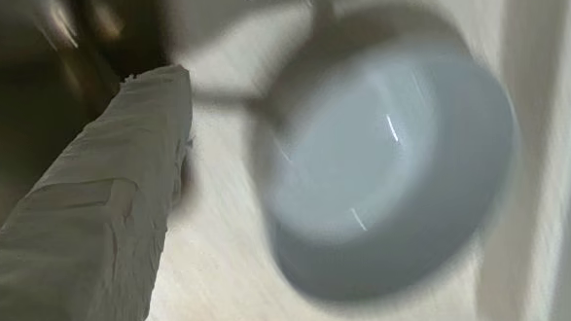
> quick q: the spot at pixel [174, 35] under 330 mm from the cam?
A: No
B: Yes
B
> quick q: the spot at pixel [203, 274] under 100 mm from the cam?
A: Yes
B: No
B
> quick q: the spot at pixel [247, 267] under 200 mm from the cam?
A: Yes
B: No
B
